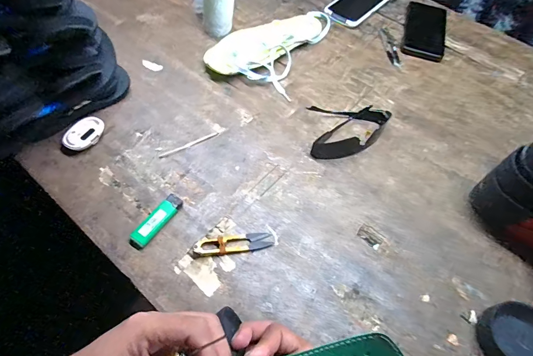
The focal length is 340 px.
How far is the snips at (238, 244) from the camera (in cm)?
43.0
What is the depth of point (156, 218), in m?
0.433
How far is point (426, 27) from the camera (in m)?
0.663
